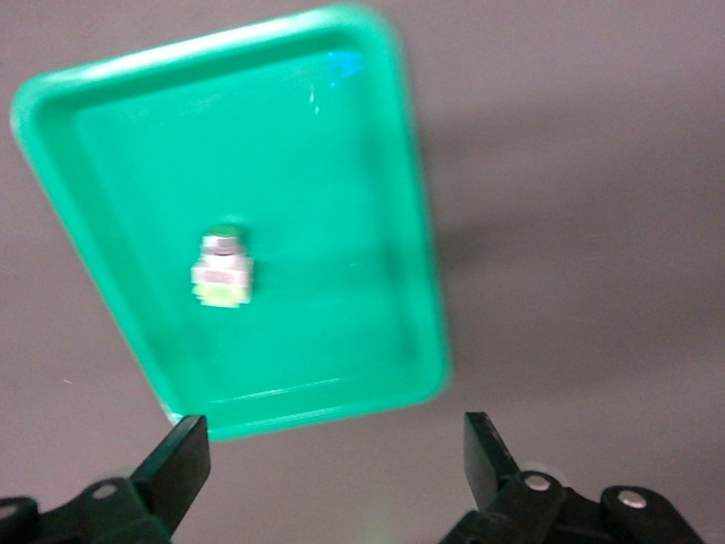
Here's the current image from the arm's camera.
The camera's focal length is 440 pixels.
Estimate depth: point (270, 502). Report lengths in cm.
51 centimetres
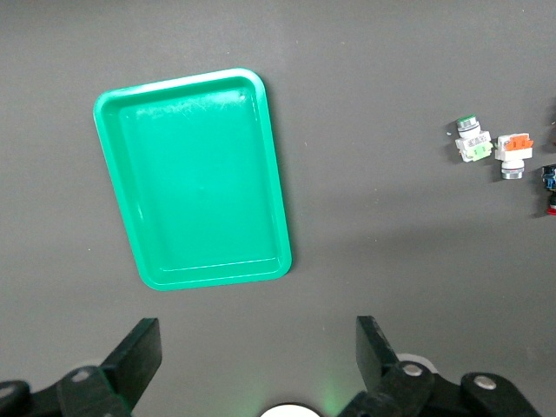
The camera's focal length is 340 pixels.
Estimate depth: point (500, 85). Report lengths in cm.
48 centimetres
